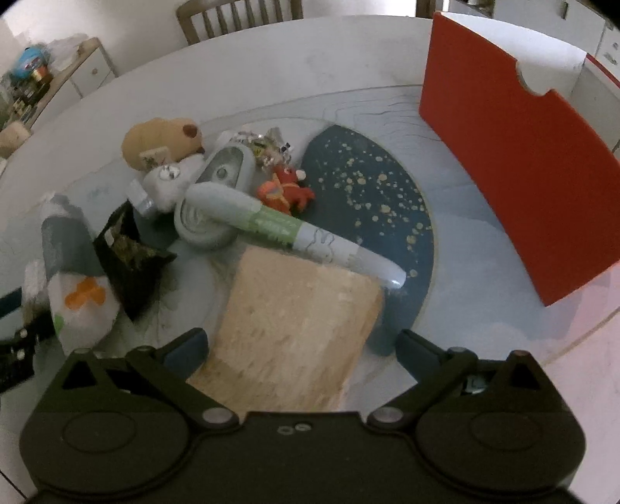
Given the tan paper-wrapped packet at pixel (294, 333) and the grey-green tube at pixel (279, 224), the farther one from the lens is the grey-green tube.
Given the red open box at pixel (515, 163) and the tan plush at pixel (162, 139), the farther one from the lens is the tan plush.
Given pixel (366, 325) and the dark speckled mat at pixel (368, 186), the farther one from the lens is the dark speckled mat at pixel (368, 186).
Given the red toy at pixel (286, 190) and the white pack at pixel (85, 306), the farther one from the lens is the red toy.
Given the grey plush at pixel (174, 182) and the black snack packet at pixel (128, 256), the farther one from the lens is the grey plush.
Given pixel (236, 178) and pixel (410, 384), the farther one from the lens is pixel (236, 178).
